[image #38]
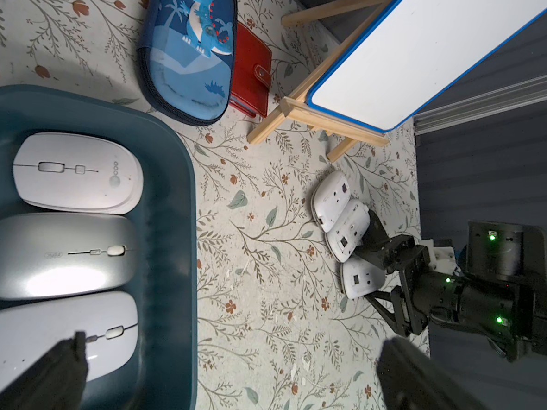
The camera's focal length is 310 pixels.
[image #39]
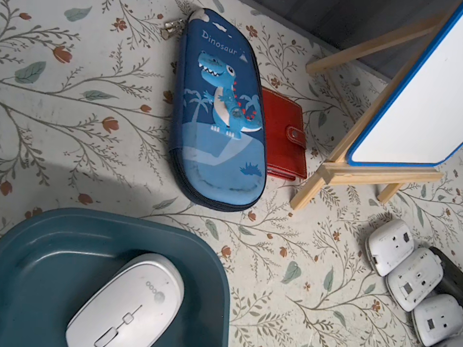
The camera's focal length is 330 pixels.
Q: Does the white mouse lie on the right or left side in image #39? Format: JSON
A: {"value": "left"}
